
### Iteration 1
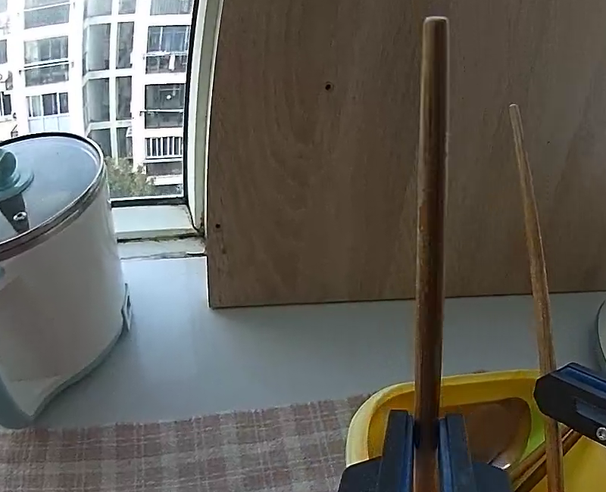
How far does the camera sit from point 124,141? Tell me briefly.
48 cm, roughly.

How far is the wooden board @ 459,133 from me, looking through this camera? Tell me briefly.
It's about 39 cm away.

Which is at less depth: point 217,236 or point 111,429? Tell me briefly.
The nearer one is point 111,429.


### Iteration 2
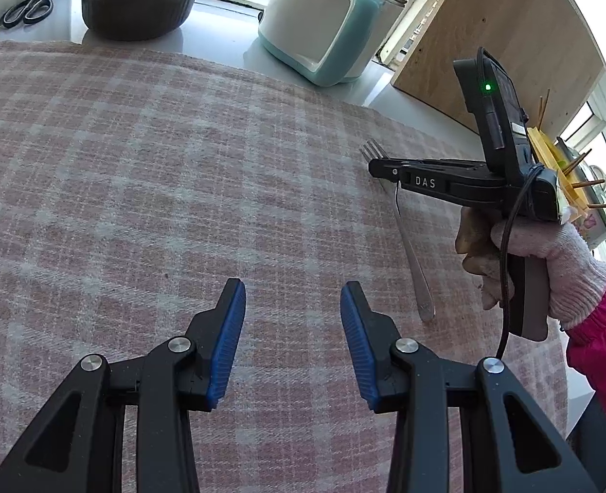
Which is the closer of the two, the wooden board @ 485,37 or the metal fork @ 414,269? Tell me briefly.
The closer one is the metal fork.


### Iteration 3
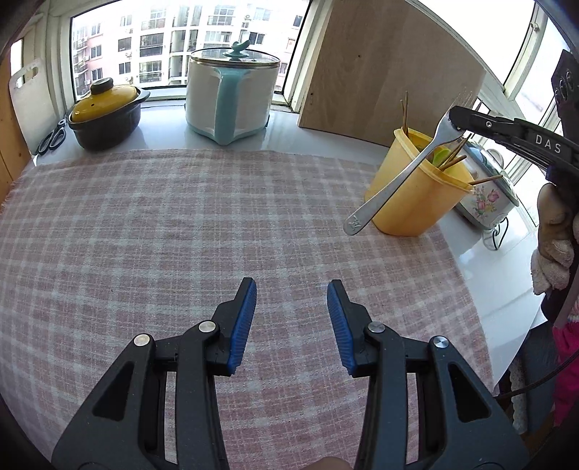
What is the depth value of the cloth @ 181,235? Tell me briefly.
Roughly 24 cm.

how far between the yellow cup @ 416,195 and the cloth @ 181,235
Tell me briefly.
About 30 cm.

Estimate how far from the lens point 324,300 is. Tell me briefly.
24 cm or so.


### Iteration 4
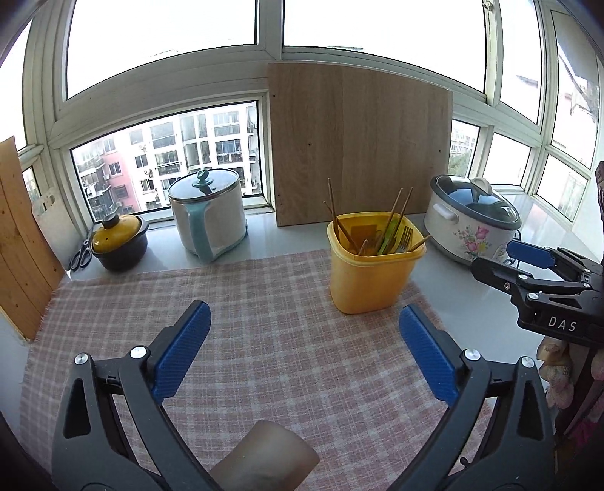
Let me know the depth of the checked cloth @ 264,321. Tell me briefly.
That's 37 cm.

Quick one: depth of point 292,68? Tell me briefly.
It's 43 cm away.

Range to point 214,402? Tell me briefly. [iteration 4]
That's 25 cm.

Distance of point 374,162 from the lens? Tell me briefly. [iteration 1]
Roughly 39 cm.

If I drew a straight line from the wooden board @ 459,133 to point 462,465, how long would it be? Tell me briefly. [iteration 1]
That's roughly 35 cm.

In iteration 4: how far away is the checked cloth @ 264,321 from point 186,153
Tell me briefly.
Approximately 51 cm.

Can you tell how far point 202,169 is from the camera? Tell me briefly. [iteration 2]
Its depth is about 21 cm.

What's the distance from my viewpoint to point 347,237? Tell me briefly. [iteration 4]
Estimated at 37 cm.

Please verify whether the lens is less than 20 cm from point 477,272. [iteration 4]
Yes

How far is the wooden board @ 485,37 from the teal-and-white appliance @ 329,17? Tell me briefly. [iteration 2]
approx 34 cm

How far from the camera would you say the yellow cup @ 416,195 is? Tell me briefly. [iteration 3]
26 cm from the camera.

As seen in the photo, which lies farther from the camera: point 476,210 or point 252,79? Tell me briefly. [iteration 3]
point 476,210

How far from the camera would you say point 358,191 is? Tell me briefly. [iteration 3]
Approximately 38 cm.

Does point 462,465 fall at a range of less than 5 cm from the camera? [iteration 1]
No

